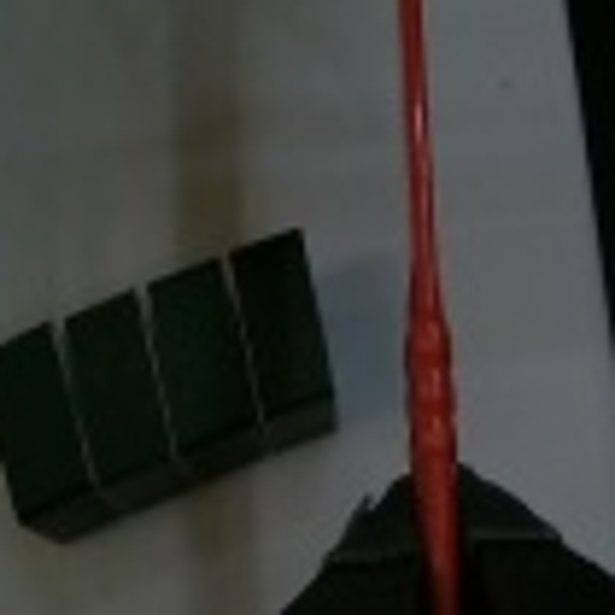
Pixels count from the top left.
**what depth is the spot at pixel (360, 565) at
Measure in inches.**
4.2 in

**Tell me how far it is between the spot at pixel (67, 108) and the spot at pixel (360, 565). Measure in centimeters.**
24.9 cm

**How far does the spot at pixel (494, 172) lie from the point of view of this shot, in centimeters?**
30.8 cm

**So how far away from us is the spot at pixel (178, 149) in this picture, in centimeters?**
32.0 cm

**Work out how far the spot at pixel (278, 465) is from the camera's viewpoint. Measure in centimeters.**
28.8 cm

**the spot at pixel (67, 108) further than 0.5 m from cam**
No

